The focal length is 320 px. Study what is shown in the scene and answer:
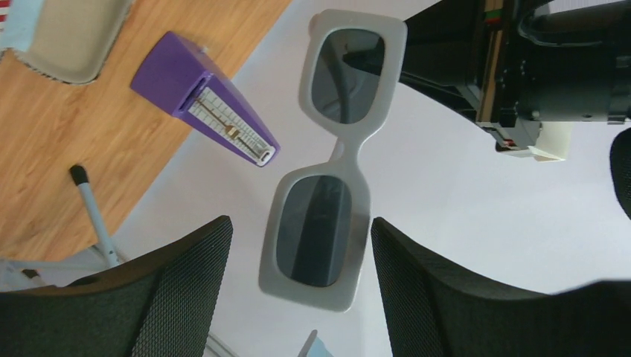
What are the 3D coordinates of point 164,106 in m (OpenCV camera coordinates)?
(-0.195, -0.092, 0.421)

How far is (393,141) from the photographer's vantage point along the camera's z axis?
2.221 feet

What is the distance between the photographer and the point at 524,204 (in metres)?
0.67

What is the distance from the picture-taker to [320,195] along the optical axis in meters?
0.14

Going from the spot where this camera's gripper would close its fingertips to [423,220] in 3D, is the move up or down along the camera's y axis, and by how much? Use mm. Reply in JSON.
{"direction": "down", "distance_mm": 76}

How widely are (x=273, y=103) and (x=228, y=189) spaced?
0.740 feet

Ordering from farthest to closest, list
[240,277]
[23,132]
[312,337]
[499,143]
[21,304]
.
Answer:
[240,277], [312,337], [23,132], [499,143], [21,304]

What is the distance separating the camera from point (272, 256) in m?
0.14

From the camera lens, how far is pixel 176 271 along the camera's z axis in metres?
0.09

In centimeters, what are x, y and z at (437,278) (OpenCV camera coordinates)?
(2.9, 2.3, 7.3)

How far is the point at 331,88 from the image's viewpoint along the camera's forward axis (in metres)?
0.15

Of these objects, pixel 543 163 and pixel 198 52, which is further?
pixel 543 163

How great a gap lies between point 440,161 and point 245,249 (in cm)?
49.0

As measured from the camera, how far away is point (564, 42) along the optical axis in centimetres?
15.0

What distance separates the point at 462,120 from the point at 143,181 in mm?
685

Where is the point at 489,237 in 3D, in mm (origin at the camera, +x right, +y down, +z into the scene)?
(382, 132, 688)

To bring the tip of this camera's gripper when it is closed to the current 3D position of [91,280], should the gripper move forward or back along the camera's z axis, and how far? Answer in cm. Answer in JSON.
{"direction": "back", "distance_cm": 7.9}

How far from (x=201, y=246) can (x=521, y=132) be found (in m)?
0.18

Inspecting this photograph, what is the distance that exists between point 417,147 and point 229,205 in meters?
0.45

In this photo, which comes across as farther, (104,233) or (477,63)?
(104,233)

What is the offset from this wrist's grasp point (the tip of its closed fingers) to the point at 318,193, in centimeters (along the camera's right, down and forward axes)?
(0.8, -1.2, -0.4)

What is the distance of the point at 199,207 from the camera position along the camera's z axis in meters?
0.77

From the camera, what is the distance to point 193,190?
0.76 m

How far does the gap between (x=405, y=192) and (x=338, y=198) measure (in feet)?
1.91

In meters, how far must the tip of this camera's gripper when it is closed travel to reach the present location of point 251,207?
0.62

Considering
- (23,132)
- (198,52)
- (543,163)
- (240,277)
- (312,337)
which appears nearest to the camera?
(23,132)

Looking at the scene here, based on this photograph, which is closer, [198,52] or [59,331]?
[59,331]
